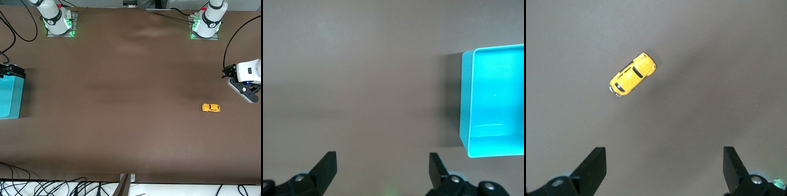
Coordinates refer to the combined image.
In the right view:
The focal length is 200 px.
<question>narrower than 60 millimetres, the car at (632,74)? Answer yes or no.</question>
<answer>Yes.</answer>
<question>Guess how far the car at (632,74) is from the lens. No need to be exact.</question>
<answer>42 centimetres.</answer>
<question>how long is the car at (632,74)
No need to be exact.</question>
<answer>11 centimetres.</answer>
